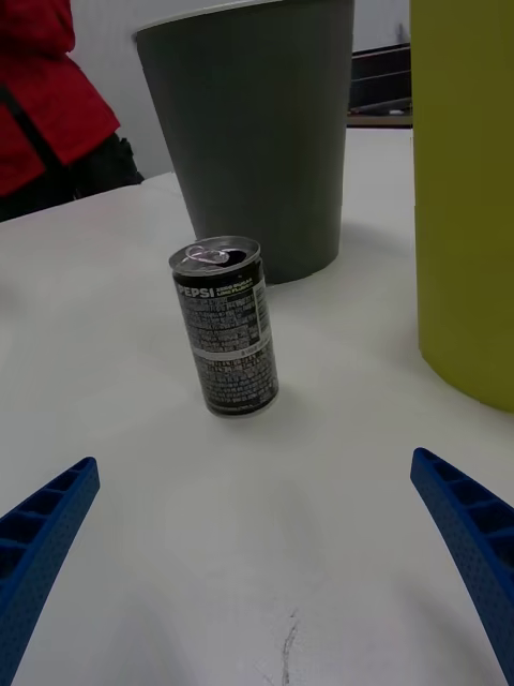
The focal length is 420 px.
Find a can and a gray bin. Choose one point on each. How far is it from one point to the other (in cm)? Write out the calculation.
Can: at (222, 296), depth ≈ 22.6 cm
Gray bin: at (252, 120), depth ≈ 33.9 cm
Gap across the image ≈ 15.7 cm
Depth gap = 33.9 - 22.6 = 11.3 cm
Distance = √(gap across the image² + depth gap²) = √(15.7² + 11.3²) = 19.3 cm
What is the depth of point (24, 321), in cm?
43.1
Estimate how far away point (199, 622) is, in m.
0.169
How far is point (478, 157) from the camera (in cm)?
19.0
